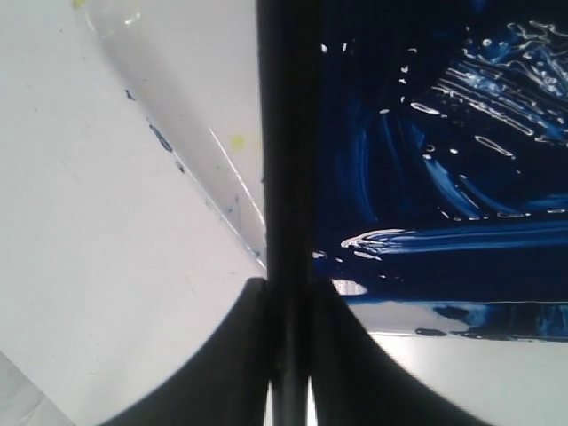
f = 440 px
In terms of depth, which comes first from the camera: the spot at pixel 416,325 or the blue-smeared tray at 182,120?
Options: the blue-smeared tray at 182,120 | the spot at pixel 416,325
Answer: the blue-smeared tray at 182,120
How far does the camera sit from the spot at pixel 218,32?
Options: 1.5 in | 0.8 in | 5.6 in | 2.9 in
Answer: 5.6 in
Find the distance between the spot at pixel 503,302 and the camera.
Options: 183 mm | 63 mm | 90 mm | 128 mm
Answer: 183 mm
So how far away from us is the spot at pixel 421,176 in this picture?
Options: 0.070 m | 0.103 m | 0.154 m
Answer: 0.154 m
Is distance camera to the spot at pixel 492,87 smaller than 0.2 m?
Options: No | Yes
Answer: Yes
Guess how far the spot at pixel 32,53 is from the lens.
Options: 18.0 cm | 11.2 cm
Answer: 18.0 cm
